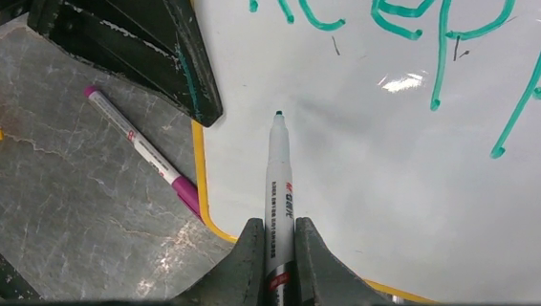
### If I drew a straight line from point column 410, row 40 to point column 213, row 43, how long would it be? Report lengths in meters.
They're about 0.079 m apart.

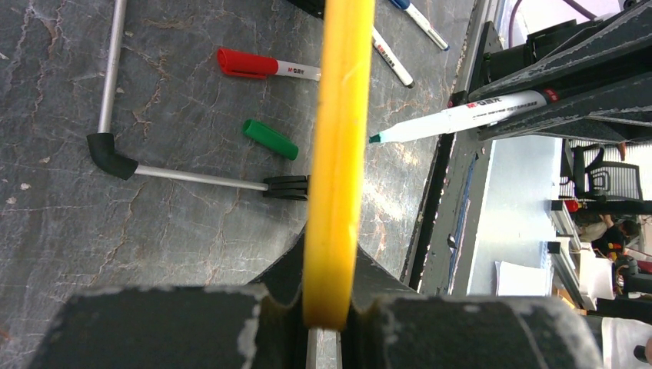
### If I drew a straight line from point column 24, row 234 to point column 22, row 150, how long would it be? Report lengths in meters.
They're about 0.036 m apart.

